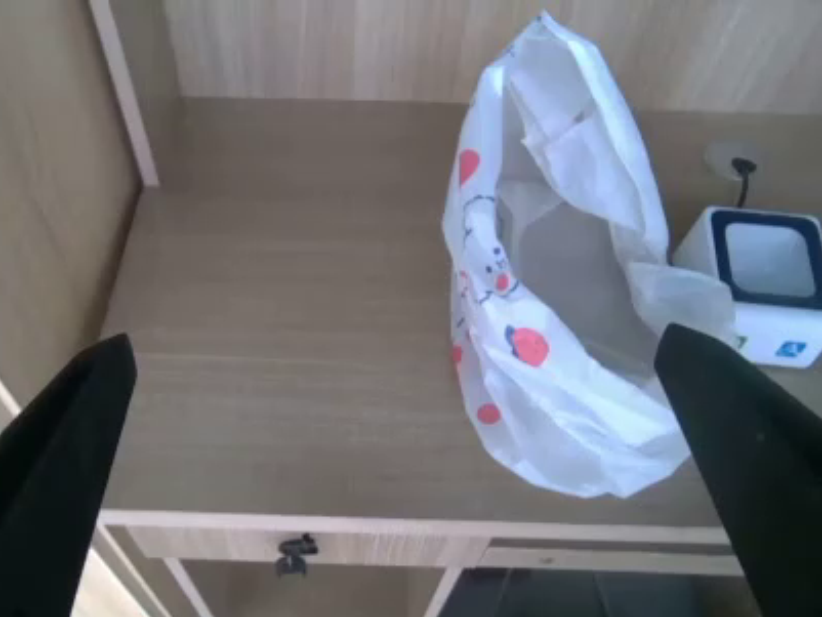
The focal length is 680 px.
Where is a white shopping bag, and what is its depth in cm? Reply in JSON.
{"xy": [556, 226], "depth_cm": 61.1}
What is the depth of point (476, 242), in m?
0.431
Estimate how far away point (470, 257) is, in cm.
43.0
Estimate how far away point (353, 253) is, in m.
0.606
